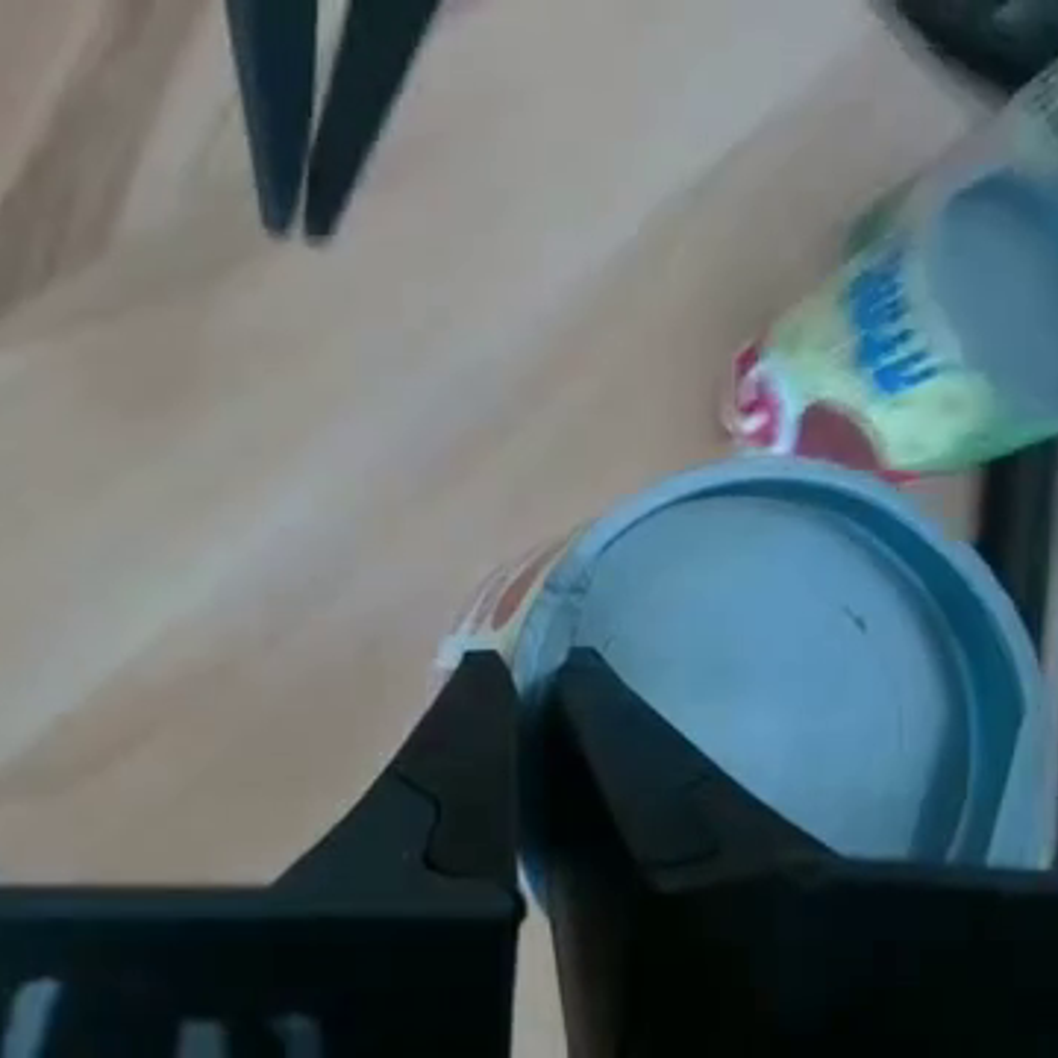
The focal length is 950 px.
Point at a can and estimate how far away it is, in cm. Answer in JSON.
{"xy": [974, 348], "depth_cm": 19.6}
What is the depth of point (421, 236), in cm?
25.7
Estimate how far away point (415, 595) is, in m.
0.234
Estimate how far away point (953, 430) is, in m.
0.215
